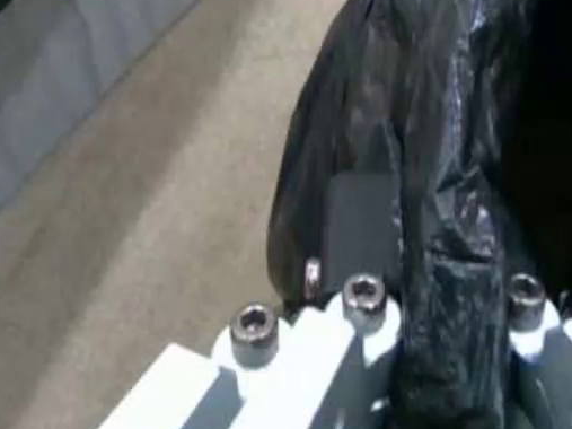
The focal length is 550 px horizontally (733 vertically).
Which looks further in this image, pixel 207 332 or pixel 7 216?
pixel 7 216

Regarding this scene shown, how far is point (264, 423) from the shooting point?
0.249 ft

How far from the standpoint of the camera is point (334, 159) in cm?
13.7

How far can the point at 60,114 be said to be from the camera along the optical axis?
57.2cm

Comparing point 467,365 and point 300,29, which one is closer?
point 467,365

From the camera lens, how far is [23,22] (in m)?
0.486

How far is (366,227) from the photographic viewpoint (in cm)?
10.5

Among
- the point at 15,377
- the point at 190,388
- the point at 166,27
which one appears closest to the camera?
the point at 190,388

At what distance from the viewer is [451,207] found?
0.306 ft

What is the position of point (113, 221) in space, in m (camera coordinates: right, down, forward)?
(-0.162, 0.004, 0.553)

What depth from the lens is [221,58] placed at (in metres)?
0.633

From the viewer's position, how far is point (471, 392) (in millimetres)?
88

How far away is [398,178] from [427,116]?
13mm

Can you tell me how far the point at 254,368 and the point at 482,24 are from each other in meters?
0.063

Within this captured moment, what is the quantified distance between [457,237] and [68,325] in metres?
0.479

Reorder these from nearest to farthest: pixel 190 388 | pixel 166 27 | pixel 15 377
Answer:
pixel 190 388 → pixel 15 377 → pixel 166 27

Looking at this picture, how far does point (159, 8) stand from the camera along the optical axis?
2.025ft

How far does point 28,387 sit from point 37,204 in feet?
0.454

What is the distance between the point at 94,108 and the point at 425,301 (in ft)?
1.862

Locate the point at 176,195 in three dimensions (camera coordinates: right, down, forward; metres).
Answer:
(-0.105, -0.015, 0.560)

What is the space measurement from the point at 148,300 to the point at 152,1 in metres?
0.244

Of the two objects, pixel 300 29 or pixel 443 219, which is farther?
pixel 300 29

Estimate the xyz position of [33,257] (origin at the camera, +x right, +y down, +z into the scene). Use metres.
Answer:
(-0.230, 0.029, 0.543)
